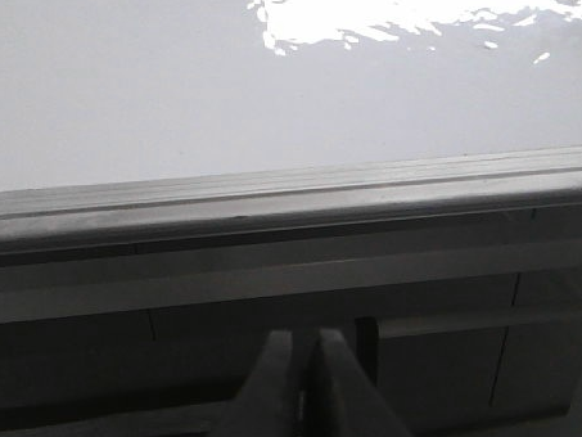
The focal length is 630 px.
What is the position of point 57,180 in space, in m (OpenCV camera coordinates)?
(-0.085, -0.014, 0.234)

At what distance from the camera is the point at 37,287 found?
0.24 metres

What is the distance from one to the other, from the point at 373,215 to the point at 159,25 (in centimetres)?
11.1

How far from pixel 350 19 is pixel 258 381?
19.3cm

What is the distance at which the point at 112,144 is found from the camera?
238 mm

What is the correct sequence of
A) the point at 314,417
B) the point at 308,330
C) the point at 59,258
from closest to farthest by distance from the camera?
the point at 314,417 < the point at 59,258 < the point at 308,330

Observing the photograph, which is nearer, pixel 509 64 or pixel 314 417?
pixel 314 417

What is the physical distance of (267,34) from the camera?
0.25 metres

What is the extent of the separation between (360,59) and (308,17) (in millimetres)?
27

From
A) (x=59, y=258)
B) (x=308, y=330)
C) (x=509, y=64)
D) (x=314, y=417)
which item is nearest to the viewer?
(x=314, y=417)

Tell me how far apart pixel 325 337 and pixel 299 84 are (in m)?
0.16

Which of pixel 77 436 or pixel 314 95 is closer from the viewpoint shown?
pixel 314 95

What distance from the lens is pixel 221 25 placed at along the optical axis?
0.816 feet

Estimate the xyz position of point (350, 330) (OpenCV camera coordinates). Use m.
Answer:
(0.032, 0.060, 0.342)

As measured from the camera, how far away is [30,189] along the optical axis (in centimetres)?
23.2

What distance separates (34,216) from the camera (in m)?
0.23

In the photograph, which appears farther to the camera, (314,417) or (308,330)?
(308,330)

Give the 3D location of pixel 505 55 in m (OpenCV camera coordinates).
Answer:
(0.087, -0.066, 0.254)

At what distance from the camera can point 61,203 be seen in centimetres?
22.8

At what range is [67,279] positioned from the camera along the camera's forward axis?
241mm

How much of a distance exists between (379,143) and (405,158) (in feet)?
0.04

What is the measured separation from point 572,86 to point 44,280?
0.720 feet

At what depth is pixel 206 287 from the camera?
10.29 inches
